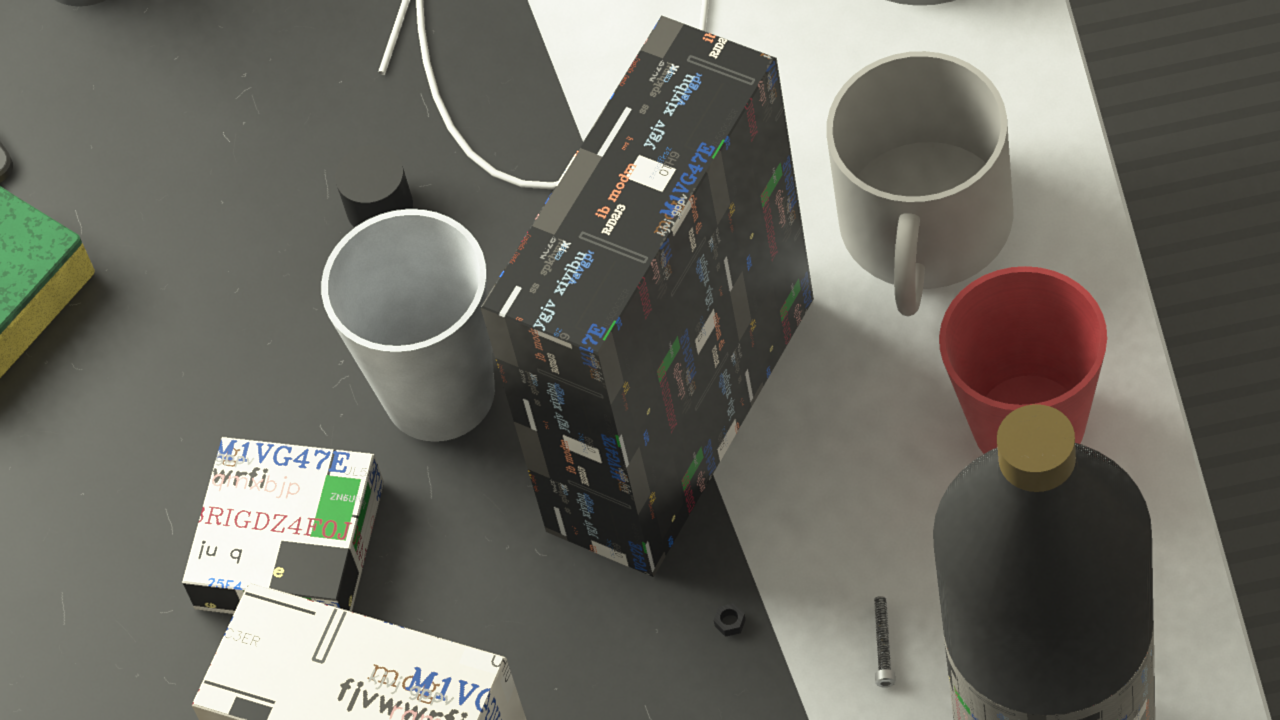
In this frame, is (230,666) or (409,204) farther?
(409,204)

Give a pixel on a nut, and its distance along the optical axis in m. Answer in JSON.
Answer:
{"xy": [727, 612], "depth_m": 1.871}

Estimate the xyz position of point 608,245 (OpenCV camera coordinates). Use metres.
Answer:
(-0.014, -0.050, 1.738)

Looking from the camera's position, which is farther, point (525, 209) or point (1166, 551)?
point (525, 209)

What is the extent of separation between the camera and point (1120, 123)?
9.278ft

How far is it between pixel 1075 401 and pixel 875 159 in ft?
0.70

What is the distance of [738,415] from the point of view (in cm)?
191.5

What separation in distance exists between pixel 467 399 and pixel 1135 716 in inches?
15.17

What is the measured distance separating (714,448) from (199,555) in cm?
24.8

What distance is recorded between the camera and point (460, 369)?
188.1 cm

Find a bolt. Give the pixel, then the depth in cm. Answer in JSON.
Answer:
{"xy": [883, 645], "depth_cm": 184.9}

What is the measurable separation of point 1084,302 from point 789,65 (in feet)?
0.83

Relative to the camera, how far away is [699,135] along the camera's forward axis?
1.76 metres

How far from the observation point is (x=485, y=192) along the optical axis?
2011mm

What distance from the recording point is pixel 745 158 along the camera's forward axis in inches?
70.48

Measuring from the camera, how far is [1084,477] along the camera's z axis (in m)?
1.57

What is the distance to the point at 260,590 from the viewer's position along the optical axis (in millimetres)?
1825

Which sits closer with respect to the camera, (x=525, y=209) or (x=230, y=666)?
(x=230, y=666)

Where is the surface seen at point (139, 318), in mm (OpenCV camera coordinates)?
(-249, -21, 1997)
